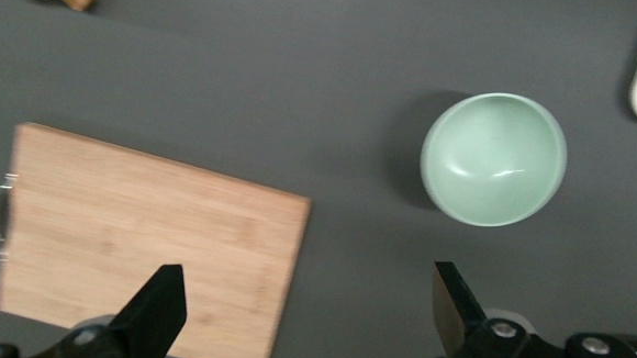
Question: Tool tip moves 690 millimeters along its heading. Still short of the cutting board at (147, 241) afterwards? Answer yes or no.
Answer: No

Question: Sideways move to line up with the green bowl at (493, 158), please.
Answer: Right by 179 millimeters

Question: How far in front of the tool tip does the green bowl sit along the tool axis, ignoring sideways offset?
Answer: 297 millimeters

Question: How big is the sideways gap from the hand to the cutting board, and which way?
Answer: Left by 209 millimeters

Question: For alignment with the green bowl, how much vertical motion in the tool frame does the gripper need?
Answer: Up by 5 millimeters

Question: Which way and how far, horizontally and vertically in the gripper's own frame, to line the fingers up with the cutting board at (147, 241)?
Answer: Left by 209 millimeters; down by 94 millimeters

